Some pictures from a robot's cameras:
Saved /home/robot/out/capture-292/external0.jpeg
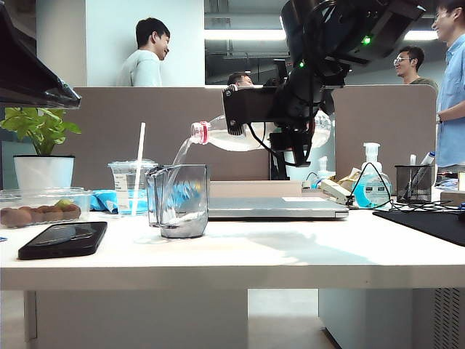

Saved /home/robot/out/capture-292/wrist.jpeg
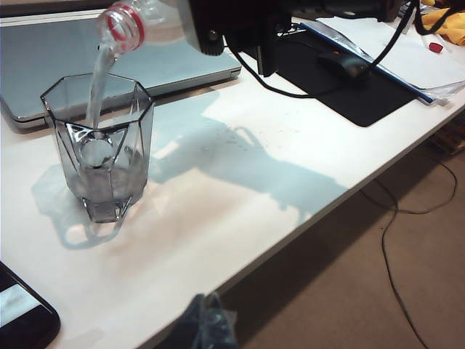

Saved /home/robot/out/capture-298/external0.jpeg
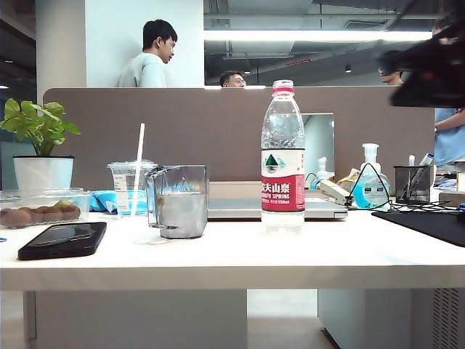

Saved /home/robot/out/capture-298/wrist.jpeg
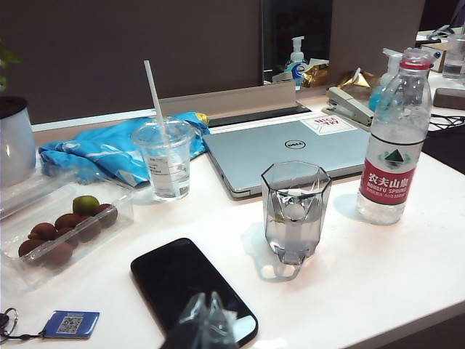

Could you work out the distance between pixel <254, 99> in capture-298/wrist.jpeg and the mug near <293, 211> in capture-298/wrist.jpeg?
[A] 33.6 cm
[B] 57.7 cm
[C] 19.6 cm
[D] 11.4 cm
[B] 57.7 cm
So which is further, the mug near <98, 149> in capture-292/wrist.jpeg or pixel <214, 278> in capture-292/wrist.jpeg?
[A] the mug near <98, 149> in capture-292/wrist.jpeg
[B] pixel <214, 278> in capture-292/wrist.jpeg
[B] pixel <214, 278> in capture-292/wrist.jpeg
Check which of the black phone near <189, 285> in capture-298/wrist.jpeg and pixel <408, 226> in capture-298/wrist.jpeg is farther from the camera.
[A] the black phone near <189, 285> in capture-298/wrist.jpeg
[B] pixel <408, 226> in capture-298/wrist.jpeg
[B] pixel <408, 226> in capture-298/wrist.jpeg
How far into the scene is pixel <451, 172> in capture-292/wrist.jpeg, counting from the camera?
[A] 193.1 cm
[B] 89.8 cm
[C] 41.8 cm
[A] 193.1 cm
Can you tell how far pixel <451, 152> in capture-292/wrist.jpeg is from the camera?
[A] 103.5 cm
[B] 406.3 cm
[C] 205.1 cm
[C] 205.1 cm
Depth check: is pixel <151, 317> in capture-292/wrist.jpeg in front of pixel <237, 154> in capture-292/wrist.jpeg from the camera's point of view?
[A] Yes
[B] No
[A] Yes
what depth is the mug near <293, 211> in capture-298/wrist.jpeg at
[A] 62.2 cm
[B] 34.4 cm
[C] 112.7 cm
[B] 34.4 cm
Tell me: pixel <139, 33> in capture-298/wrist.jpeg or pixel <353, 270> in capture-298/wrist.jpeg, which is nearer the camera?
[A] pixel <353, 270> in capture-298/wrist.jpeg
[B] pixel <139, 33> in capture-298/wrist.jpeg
[A] pixel <353, 270> in capture-298/wrist.jpeg
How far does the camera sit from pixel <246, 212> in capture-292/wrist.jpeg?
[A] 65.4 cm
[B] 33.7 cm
[B] 33.7 cm
